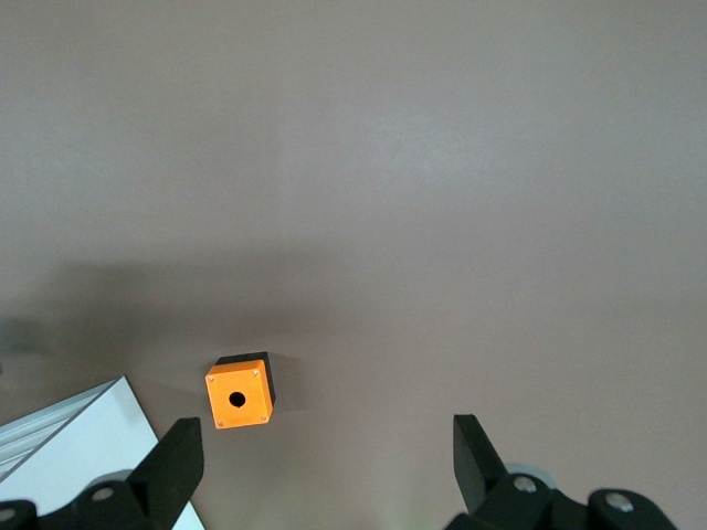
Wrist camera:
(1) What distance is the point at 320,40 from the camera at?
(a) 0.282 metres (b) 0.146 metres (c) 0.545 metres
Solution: (c) 0.545 metres
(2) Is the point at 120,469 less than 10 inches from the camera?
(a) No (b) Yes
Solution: (a) No
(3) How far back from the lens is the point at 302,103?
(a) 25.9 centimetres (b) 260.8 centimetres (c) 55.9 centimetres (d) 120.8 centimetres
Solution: (c) 55.9 centimetres
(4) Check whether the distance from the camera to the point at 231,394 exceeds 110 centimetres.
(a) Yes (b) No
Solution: (b) No
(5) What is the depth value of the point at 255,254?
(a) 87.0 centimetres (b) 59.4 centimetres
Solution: (b) 59.4 centimetres
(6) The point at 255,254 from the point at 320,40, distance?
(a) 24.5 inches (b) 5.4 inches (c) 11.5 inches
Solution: (c) 11.5 inches
